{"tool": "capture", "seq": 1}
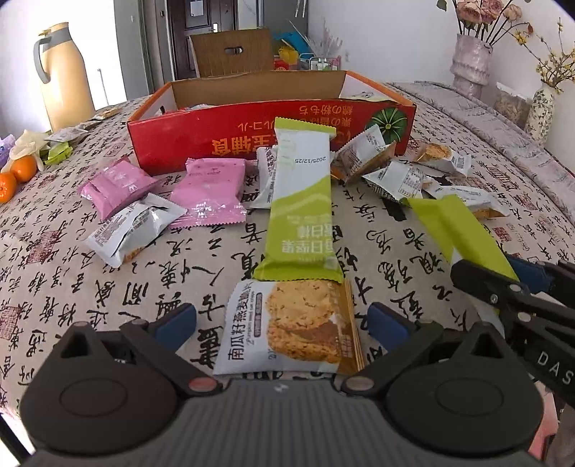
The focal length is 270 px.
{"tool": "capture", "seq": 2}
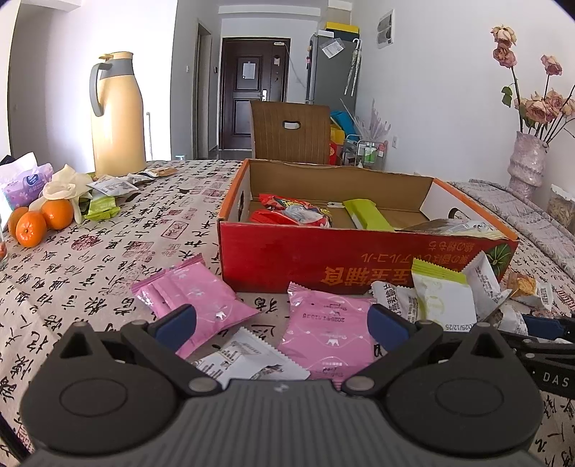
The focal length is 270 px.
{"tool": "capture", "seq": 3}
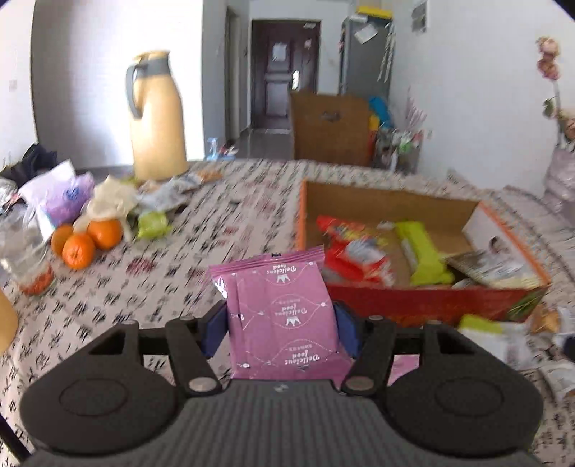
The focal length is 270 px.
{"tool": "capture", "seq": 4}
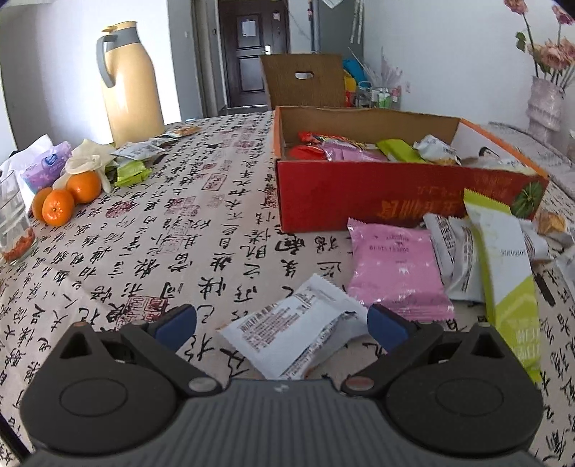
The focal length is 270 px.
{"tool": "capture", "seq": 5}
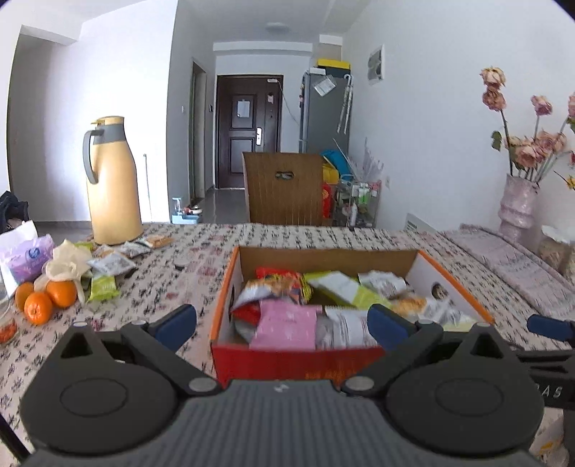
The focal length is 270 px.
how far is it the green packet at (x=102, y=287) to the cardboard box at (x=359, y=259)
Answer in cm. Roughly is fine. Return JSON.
{"answer_cm": 43}
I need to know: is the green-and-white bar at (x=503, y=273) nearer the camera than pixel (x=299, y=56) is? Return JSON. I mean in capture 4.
{"answer": true}
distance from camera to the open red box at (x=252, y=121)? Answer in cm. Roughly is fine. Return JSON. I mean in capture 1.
{"answer_cm": 25}
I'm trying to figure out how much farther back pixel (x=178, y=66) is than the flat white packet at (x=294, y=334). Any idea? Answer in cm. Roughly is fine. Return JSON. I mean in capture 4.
{"answer_cm": 206}
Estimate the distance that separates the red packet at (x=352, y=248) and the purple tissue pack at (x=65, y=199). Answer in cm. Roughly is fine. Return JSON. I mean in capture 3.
{"answer_cm": 44}
